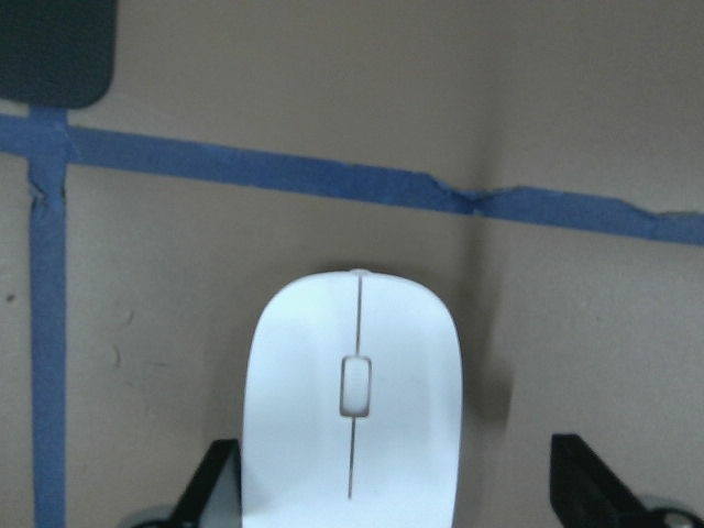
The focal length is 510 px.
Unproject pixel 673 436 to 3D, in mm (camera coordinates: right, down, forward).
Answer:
(95, 53, 152)

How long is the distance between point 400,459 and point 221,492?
4.6 centimetres

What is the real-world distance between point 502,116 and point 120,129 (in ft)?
0.313

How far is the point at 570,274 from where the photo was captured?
0.139 metres

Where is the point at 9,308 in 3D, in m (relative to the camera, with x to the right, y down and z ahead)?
(-0.095, 0.013, 0.138)

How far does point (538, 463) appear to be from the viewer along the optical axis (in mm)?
154

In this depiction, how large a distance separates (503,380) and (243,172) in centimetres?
9.3

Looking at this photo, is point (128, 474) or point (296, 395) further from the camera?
point (128, 474)

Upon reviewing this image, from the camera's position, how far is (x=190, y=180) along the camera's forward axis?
13.0cm

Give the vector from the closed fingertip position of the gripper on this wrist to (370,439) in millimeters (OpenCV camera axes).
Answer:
(-8, -14, -28)

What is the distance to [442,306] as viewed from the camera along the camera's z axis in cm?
12.8

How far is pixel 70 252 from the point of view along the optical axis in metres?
0.134

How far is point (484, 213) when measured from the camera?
0.135 meters

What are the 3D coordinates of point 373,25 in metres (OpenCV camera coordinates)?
(0.004, -0.056, 0.122)

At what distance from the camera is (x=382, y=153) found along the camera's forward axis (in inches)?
5.11

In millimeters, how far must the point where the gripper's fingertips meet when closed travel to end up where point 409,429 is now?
33

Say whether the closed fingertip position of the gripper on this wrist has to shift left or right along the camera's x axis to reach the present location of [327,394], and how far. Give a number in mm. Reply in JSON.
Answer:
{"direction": "left", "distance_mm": 19}

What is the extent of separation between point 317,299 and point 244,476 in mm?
52

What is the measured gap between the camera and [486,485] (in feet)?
0.511

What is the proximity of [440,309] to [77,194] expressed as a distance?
0.097 meters

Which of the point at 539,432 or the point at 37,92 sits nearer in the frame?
the point at 37,92

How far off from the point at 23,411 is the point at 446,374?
0.398 ft

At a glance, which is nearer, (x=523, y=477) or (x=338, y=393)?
(x=338, y=393)

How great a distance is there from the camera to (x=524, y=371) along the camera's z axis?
146mm
